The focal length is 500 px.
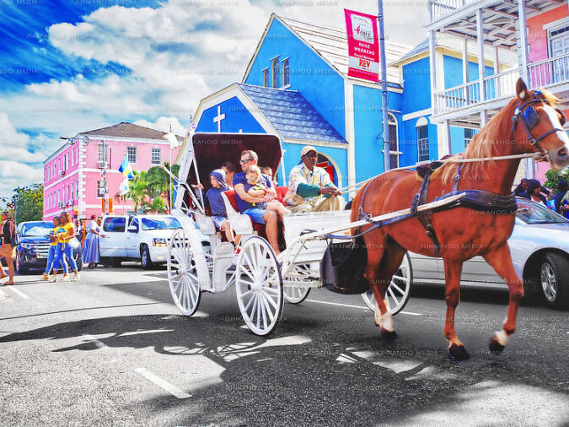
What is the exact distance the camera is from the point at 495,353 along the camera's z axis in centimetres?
420

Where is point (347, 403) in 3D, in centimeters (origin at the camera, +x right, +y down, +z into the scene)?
(43, 128, 332)

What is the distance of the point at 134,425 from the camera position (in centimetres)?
312

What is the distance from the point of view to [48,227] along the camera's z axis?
18.5m

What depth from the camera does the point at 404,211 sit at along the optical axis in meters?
4.60

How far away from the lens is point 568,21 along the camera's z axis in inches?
657

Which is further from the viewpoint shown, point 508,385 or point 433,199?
point 433,199

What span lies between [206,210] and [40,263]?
36.3ft

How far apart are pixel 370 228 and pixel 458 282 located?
3.86 ft

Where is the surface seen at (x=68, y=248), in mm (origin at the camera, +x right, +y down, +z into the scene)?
(-5812, 943, 13657)

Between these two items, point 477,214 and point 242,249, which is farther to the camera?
point 242,249

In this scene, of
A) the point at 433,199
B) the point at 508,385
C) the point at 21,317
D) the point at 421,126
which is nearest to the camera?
the point at 508,385

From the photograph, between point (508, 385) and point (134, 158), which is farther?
point (134, 158)

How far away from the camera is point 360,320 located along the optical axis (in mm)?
6311

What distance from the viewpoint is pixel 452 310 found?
4.31m

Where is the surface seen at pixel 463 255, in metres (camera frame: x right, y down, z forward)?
(1.54, 0.36, 4.20)

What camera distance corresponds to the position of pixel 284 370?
4.18 meters

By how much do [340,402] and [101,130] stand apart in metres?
54.7

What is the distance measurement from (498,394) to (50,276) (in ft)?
45.0

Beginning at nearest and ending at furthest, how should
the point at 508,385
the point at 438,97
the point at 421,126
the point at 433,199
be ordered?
the point at 508,385 → the point at 433,199 → the point at 438,97 → the point at 421,126

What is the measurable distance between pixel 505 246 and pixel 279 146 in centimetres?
474

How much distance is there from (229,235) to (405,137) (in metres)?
19.2

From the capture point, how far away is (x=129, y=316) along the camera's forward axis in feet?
23.9
